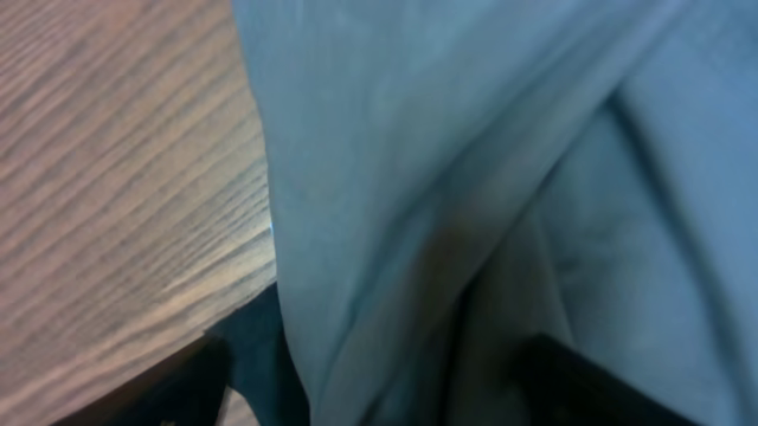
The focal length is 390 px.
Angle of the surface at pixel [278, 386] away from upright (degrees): 87
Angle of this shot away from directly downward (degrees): 6
